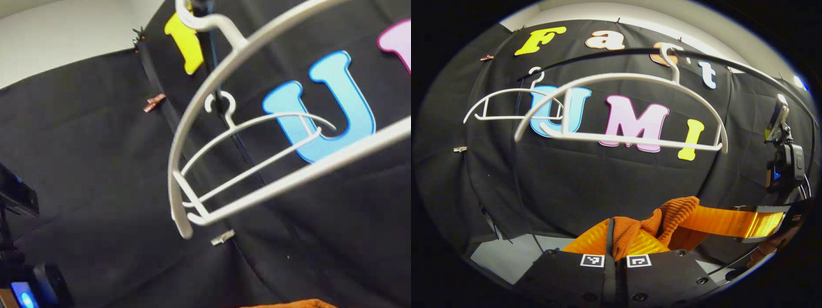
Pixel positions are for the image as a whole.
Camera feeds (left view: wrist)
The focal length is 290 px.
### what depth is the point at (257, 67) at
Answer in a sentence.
Relative to the camera, the point at (257, 67) sits at a depth of 34.1 inches.

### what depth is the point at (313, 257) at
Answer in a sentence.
Relative to the camera, the point at (313, 257) sits at a depth of 35.6 inches.

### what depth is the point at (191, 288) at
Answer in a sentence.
Relative to the camera, the point at (191, 288) sits at a depth of 38.5 inches.

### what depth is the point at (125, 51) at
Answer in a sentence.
Relative to the camera, the point at (125, 51) sits at a depth of 55.4 inches.

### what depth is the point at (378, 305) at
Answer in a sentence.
Relative to the camera, the point at (378, 305) sits at a depth of 31.1 inches.

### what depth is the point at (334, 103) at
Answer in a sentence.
Relative to the camera, the point at (334, 103) sits at a depth of 28.8 inches.

